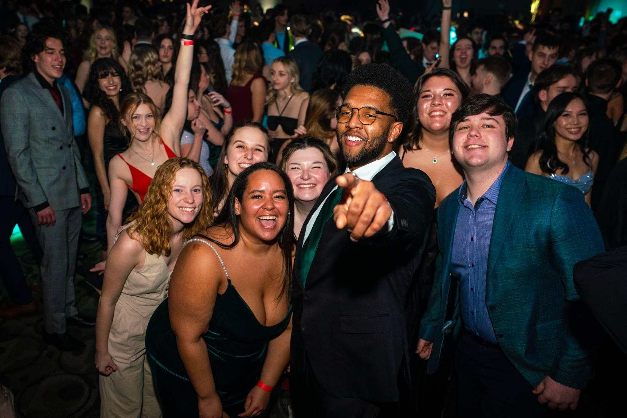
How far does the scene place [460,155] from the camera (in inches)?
74.2

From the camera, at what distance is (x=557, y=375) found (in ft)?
5.64

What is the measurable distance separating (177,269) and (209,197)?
26.2 inches

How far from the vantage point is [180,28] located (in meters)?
7.84

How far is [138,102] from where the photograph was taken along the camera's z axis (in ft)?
9.55

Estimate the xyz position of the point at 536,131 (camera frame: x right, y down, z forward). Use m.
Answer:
(1.59, -0.55, 3.07)

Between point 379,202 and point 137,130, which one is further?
point 137,130

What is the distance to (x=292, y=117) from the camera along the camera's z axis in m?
4.19

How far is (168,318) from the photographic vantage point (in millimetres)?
1867

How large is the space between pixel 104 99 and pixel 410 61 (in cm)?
277

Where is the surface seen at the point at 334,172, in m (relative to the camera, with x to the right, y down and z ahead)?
(0.12, -0.21, 2.41)

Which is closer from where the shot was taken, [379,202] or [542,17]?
[379,202]

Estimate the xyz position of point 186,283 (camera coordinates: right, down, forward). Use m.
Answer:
(-0.49, 0.29, 1.66)

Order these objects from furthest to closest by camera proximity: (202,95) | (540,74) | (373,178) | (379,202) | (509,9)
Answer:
(509,9), (202,95), (540,74), (373,178), (379,202)

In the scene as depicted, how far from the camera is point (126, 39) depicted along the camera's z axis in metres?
6.96

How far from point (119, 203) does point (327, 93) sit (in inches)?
67.5

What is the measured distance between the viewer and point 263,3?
16.9 m

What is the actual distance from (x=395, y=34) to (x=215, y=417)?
11.9 feet

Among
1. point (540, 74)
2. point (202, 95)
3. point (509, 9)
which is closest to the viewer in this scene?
point (540, 74)

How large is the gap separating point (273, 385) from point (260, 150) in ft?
4.33

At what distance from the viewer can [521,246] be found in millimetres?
1708

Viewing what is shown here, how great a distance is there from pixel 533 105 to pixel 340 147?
10.7 feet

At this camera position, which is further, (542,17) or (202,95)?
(542,17)
